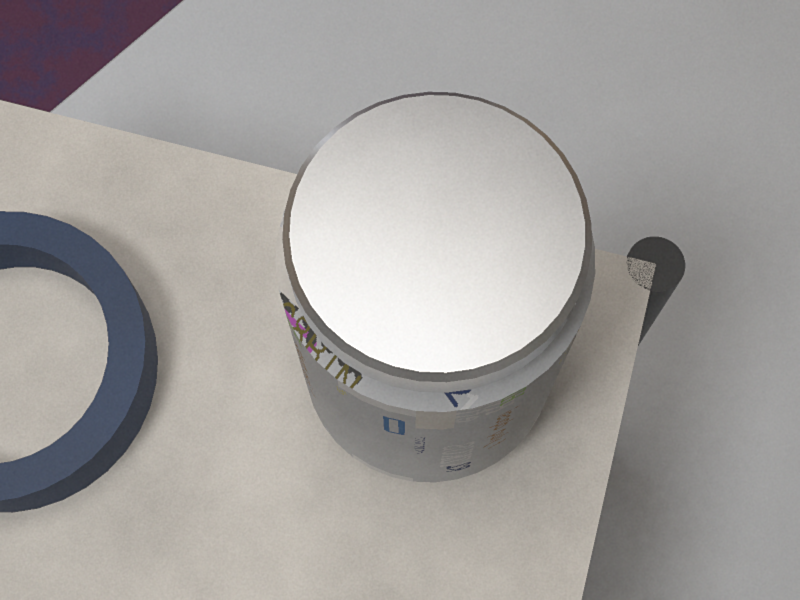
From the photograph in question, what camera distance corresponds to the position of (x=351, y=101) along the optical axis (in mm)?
791

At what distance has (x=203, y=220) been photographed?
0.47 m

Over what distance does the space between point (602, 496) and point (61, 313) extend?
0.657 feet

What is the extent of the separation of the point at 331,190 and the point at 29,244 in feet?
0.52

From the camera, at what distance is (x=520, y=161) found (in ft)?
1.09

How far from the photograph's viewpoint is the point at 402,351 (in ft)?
1.04

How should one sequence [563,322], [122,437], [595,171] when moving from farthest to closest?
[595,171]
[122,437]
[563,322]

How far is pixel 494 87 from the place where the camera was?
0.79 m

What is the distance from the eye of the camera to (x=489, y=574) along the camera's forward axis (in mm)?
435

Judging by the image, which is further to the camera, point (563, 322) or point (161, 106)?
point (161, 106)

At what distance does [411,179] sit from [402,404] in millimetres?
58

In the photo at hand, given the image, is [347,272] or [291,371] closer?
[347,272]

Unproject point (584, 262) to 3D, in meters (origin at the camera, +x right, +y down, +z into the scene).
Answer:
(0.046, -0.009, 0.326)

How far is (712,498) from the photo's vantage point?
0.72m

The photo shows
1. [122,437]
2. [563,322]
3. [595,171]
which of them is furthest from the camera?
[595,171]

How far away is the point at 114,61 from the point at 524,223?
1.739ft

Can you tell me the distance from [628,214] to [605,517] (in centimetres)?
18.0

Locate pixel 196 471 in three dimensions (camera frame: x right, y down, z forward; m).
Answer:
(-0.070, 0.059, 0.445)

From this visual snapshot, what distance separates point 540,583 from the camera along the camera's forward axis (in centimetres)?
43.4

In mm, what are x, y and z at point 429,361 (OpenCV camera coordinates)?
(7, 15, 318)

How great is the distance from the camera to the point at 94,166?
1.573ft

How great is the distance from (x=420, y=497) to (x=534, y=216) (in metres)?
0.15
